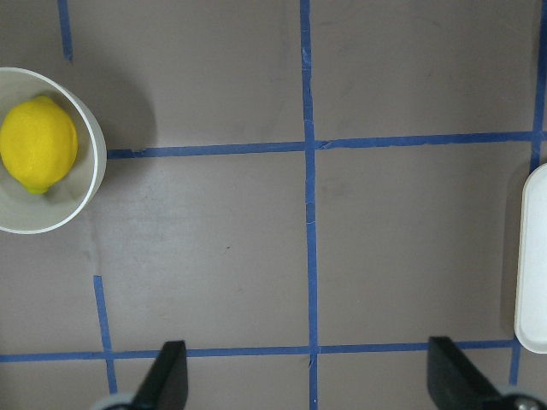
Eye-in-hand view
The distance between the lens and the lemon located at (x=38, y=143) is 36.3 cm.
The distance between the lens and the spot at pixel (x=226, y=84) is 40.7 cm.
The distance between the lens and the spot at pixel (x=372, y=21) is 39.2 cm.
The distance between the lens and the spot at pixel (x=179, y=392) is 13.5 cm.
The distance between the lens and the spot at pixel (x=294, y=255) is 44.5 cm.
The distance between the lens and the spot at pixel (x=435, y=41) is 39.5 cm.
